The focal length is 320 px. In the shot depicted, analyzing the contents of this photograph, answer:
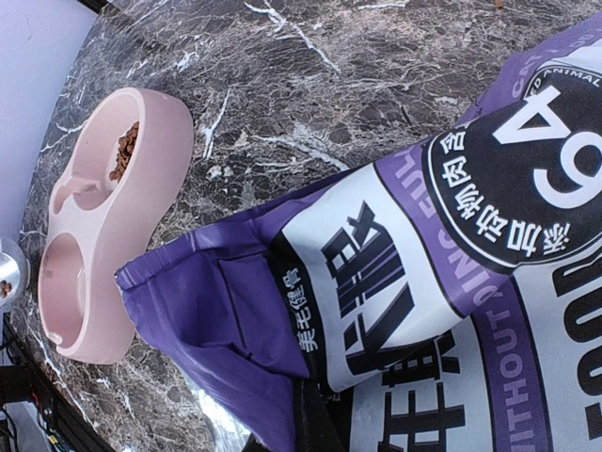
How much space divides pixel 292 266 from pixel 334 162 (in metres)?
0.125

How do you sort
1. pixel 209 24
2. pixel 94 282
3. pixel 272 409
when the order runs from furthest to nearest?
pixel 209 24, pixel 94 282, pixel 272 409

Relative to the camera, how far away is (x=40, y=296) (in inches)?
11.50

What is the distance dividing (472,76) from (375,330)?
199 millimetres

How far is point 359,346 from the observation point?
0.290 feet

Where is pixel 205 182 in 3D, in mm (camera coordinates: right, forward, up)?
(-75, 270, 38)

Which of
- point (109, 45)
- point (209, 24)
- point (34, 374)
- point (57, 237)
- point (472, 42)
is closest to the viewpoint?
point (472, 42)

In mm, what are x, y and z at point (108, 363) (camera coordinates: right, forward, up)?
(-193, 281, -143)

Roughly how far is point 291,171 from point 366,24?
14.4cm

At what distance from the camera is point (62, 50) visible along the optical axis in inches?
19.90

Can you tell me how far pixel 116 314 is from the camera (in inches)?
10.29

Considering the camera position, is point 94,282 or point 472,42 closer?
point 472,42

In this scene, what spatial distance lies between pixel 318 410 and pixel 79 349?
0.930 ft

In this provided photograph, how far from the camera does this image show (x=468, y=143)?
2.87 inches

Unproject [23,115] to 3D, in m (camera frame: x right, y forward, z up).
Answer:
(-0.544, 0.466, 0.225)

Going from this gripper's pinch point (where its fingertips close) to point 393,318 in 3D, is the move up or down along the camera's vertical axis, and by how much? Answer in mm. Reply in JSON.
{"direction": "up", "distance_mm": 27}

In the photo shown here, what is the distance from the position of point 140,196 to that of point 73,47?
0.578m

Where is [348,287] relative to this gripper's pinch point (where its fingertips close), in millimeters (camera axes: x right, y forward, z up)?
(17, 3, 33)

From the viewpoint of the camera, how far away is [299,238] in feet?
0.371

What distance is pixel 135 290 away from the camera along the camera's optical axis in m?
0.087

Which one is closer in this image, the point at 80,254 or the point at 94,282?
the point at 94,282

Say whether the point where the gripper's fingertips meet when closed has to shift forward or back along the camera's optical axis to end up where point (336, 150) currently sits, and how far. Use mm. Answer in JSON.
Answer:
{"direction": "forward", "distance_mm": 130}

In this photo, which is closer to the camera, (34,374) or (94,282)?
(94,282)

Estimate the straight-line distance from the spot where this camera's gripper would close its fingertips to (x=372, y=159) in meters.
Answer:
0.161

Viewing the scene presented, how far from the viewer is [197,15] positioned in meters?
0.332

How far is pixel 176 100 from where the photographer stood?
0.290 meters

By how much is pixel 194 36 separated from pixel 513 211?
1.249 feet
